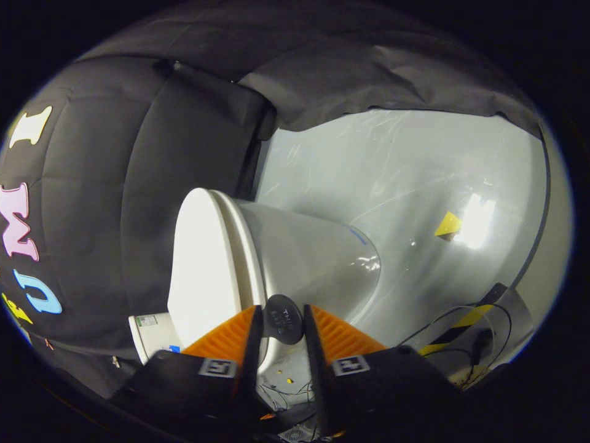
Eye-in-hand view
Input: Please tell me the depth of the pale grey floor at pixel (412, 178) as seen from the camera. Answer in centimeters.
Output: Approximately 46.2 centimeters
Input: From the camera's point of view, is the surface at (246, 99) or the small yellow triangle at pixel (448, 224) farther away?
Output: The surface at (246, 99)
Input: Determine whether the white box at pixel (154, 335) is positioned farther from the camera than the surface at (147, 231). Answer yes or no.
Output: No
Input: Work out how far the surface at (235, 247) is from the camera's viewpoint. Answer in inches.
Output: Approximately 7.9 inches
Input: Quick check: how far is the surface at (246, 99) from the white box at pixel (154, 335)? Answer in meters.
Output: Approximately 0.945 meters
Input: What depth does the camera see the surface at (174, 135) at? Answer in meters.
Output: Approximately 0.518 meters
